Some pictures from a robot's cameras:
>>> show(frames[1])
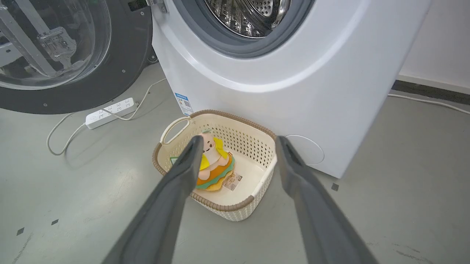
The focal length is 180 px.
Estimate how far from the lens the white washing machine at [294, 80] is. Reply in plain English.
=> In camera coordinates, the white washing machine at [294, 80] has a depth of 0.359 metres.
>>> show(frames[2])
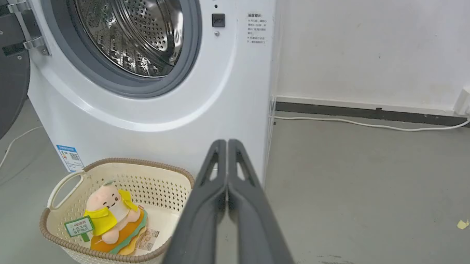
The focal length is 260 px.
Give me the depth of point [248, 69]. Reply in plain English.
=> The depth of point [248, 69] is 0.451 metres.
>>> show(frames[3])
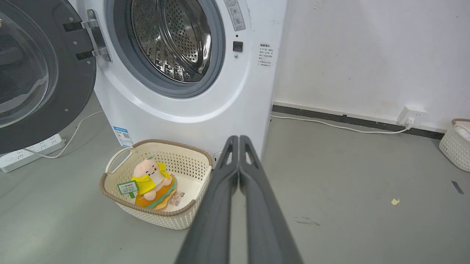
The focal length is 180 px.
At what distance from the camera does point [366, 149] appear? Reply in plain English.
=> Point [366, 149] has a depth from the camera of 0.842 metres.
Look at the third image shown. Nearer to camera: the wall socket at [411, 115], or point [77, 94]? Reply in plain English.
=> Of the wall socket at [411, 115] and point [77, 94], the lower depth value goes to point [77, 94].
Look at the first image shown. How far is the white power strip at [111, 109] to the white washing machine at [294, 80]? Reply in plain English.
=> The distance separating the white power strip at [111, 109] and the white washing machine at [294, 80] is roughly 0.900 metres.
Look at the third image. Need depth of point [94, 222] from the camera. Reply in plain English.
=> The z-distance from the camera to point [94, 222] is 0.556 metres.
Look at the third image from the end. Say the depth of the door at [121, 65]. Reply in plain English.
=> The door at [121, 65] appears at a camera distance of 0.460 metres.
